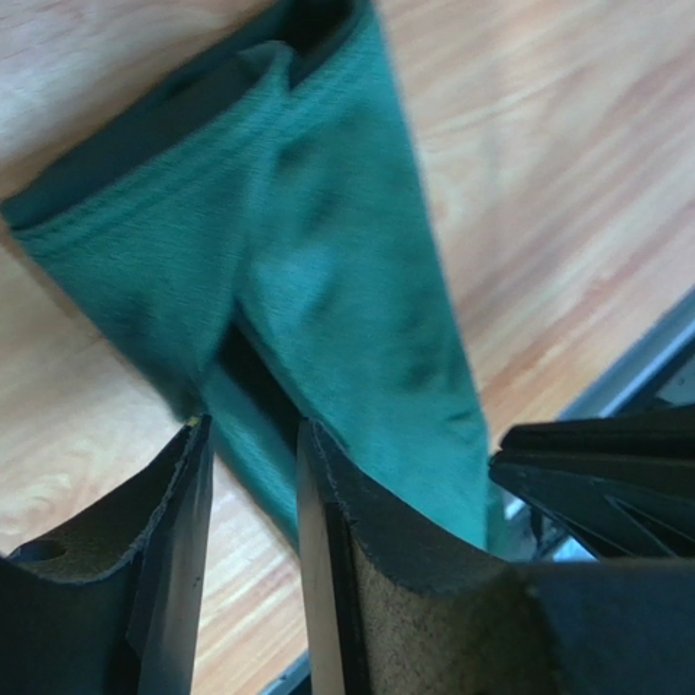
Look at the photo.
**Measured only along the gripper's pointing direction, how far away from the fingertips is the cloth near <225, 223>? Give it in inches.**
1.1

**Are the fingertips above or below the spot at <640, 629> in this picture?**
above

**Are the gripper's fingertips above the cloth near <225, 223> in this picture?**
no

